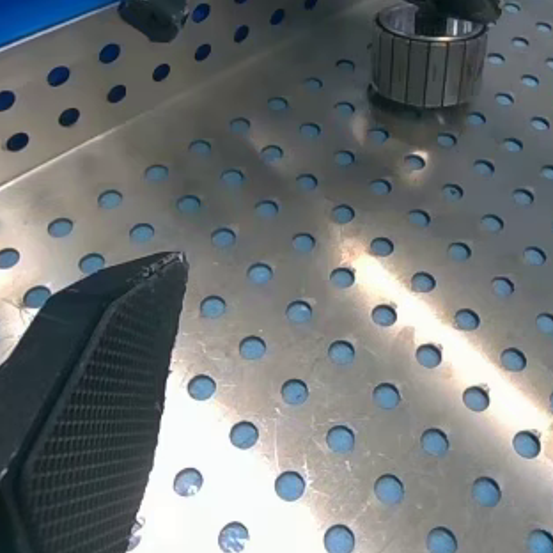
the roller at 426,57 how wide
38 mm

